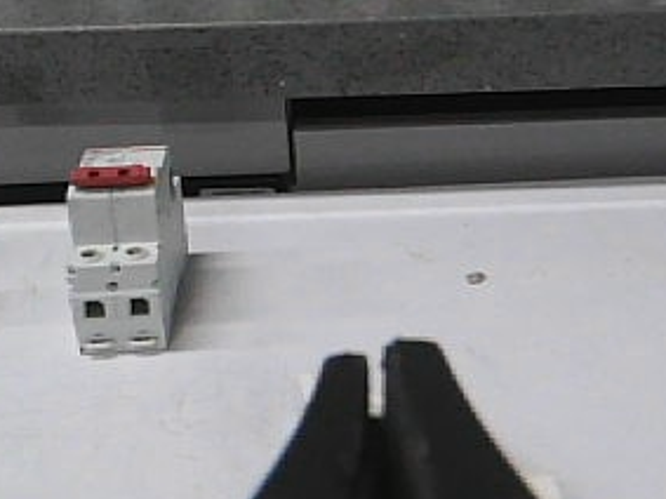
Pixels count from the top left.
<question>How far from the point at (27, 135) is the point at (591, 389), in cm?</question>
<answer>30.2 cm</answer>
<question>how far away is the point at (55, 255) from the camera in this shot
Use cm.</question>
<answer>55.2 cm</answer>
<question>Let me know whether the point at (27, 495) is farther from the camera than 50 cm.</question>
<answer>No</answer>
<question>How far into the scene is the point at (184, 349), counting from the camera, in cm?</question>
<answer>48.1 cm</answer>
